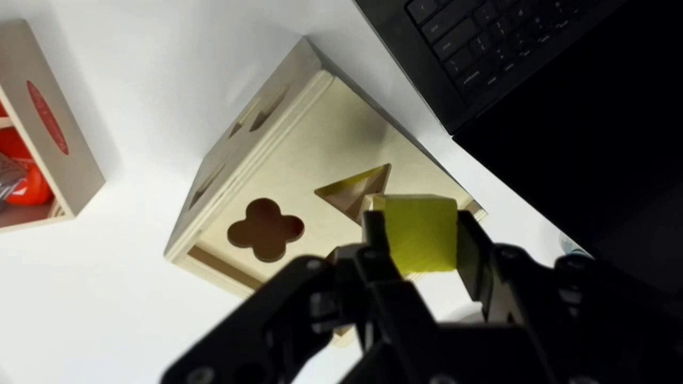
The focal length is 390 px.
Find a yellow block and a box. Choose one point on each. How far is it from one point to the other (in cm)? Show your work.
Yellow block: pixel (420, 215), depth ≈ 16.2 cm
Box: pixel (309, 152), depth ≈ 21.9 cm
Offset in the image plane ≈ 6.0 cm
Depth offset = 21.9 - 16.2 = 5.7 cm
Distance = sqrt(offset in the image plane^2 + depth offset^2) = sqrt(6.0^2 + 5.7^2) = 8.3 cm
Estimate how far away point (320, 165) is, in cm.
22.4
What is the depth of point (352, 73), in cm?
33.5
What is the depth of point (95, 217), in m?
0.359
